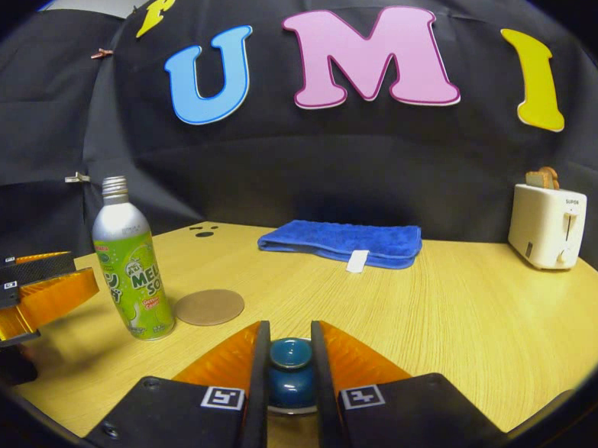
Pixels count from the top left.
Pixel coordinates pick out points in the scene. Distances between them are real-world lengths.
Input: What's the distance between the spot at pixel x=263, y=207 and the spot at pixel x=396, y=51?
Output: 63.9 cm
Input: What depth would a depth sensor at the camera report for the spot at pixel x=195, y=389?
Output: 6.2 cm
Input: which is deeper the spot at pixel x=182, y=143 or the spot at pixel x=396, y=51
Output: The spot at pixel x=182, y=143
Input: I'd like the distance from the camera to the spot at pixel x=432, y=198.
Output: 54.3 cm
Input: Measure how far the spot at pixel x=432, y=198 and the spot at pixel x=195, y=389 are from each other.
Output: 62.0 cm
